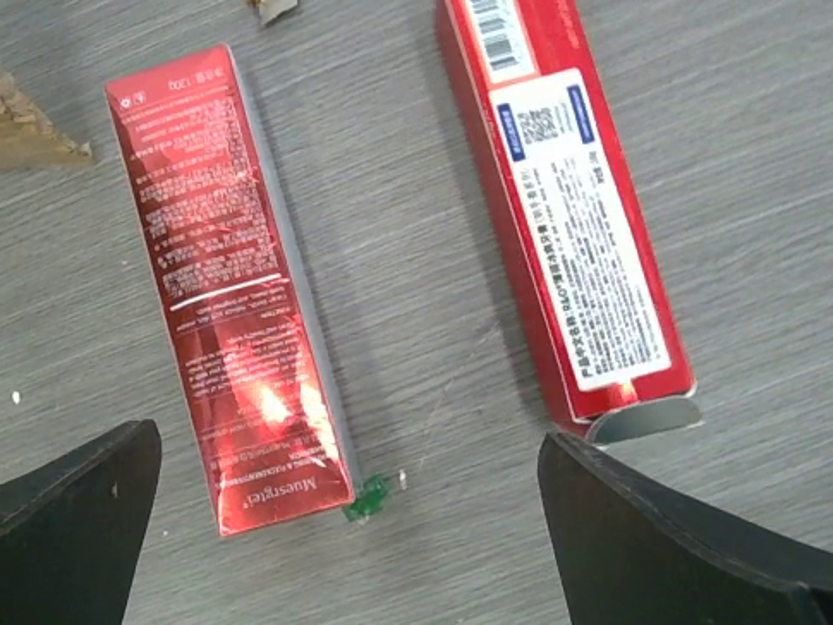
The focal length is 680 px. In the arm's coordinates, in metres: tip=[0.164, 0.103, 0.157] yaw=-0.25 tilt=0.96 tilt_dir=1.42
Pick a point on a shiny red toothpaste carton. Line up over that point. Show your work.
Shiny red toothpaste carton: pixel (205, 182)
Spot straight below the gripper: (399, 437)
Gap right in the image: about -0.073 m
Gap up in the image: about 0.101 m
Image right, in the arm's axes = (cos(yaw), sin(yaw)) = (cos(-0.25), sin(-0.25)) = (0.969, -0.247)
Image up, in the arm's axes = (-sin(yaw), cos(yaw)) = (0.247, 0.969)
Move = gap right * image right + gap up * image up = -0.073 * (0.969, -0.247) + 0.101 * (0.247, 0.969) = (-0.046, 0.116) m
New position = tip + move = (0.164, 0.103) + (-0.046, 0.116) = (0.118, 0.219) m
Distance to move = sqrt((-0.046)^2 + 0.116^2) = 0.125 m
Lined up already (within 0.02 m)? 0.125 >= 0.02, so no
